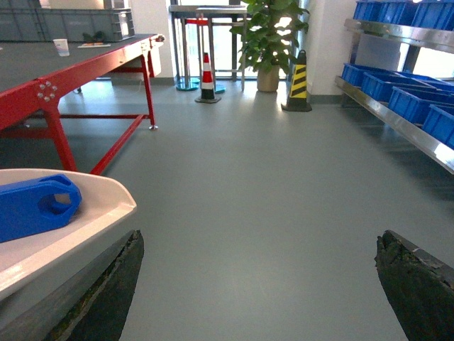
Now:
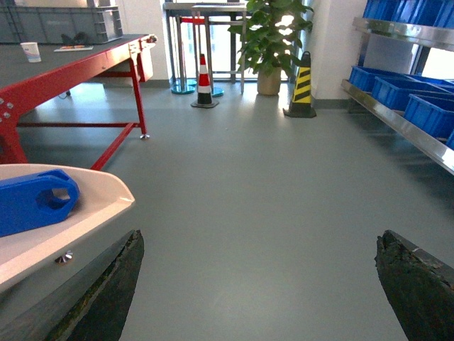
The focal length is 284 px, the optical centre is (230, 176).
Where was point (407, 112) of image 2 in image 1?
[390, 103]
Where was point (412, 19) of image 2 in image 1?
[394, 20]
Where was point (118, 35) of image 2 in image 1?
[130, 35]
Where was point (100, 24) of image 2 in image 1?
[116, 24]
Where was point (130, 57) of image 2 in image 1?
[142, 54]
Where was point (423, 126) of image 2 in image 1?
[404, 114]
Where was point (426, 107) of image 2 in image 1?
[406, 97]
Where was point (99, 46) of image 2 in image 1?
[116, 44]
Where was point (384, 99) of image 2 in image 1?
[371, 92]
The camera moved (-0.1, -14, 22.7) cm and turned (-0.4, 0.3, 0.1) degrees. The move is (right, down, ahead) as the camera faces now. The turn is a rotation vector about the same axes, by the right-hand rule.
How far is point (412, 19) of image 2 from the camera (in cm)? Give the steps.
Match in image 1: (394, 20)
Lens distortion: small
Without the rotation = (394, 20) rotated by (0.4, -0.3, -0.1) degrees = (392, 18)
Shift in x = 392 - 412 = -20 px
Pixels from centre = 392 - 230 = 162 px
Depth = (focal length × move right - pixels from centre × move ahead) / shift = (284 × (-0.1) - 162 × 22.7) / (-20) = (-28.4 - 3677.4) / (-20) = -3705.8 / (-20) = 185.3 cm
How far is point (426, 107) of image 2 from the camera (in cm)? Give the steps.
Match in image 1: (406, 97)
Lens distortion: small
Without the rotation = (406, 97) rotated by (0.4, -0.3, -0.1) degrees = (404, 95)
Shift in x = 404 - 426 = -22 px
Pixels from centre = 404 - 230 = 174 px
Depth = (focal length × move right - pixels from centre × move ahead) / shift = (284 × (-0.1) - 174 × 22.7) / (-22) = (-28.4 - 3949.8) / (-22) = -3978.2 / (-22) = 180.8 cm
